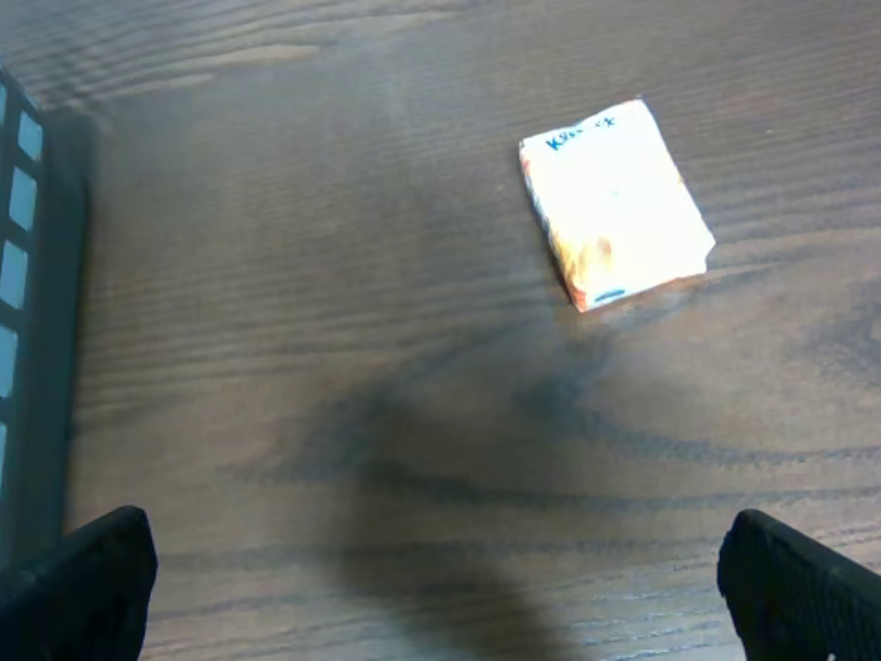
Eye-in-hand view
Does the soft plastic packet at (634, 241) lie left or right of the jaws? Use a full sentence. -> Horizontally, the soft plastic packet at (634, 241) is offset from the gripper to the right.
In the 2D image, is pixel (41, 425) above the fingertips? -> Yes.
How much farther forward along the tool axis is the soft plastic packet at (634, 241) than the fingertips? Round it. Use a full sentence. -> The fingertips would come level with the soft plastic packet at (634, 241) after a forward move of 15 centimeters.
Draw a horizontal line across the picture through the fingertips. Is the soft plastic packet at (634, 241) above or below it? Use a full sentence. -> In the picture, the soft plastic packet at (634, 241) is above the fingertips.
